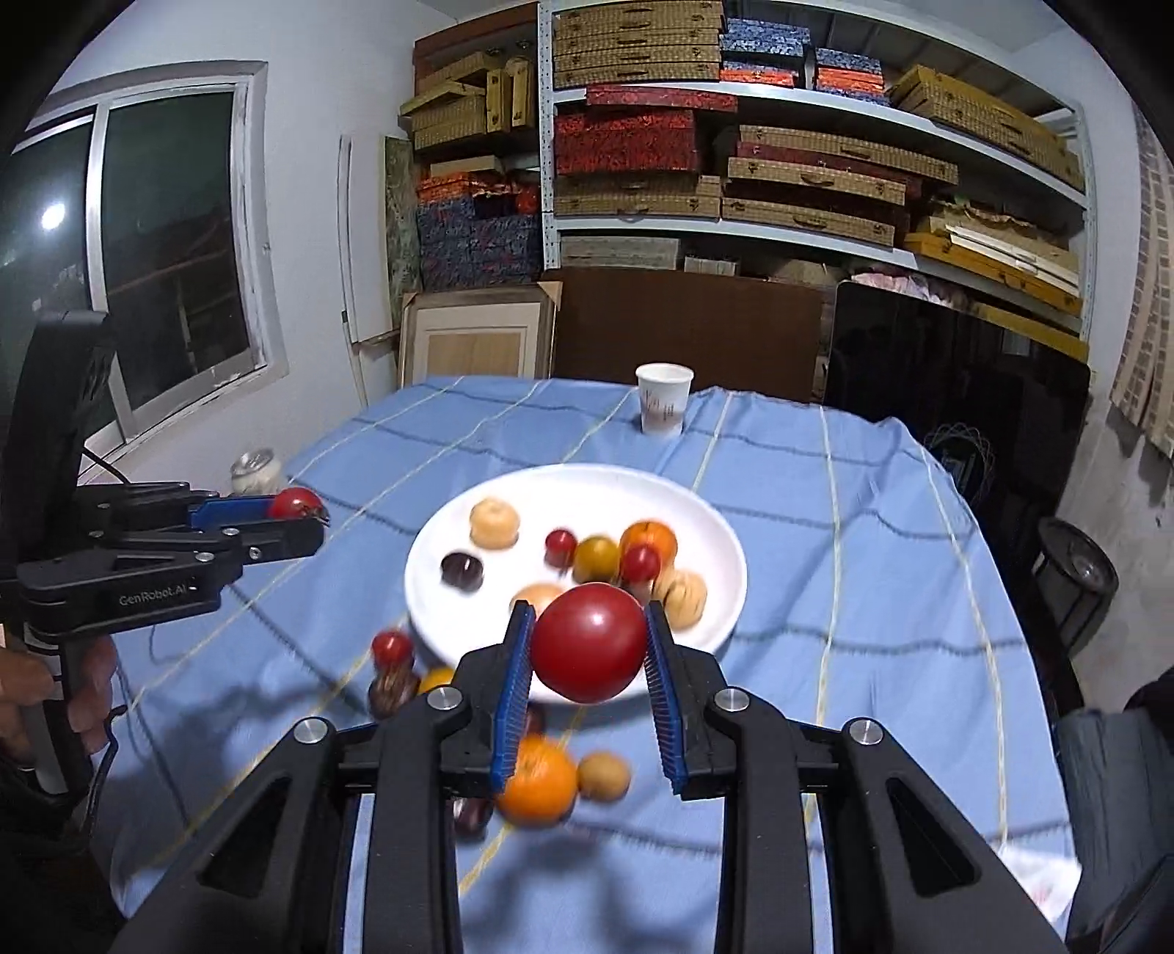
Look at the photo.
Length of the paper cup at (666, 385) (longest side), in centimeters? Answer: 10
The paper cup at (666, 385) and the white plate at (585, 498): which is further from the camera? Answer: paper cup
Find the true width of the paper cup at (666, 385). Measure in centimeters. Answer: 6
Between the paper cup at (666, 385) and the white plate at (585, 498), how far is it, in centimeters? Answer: 20
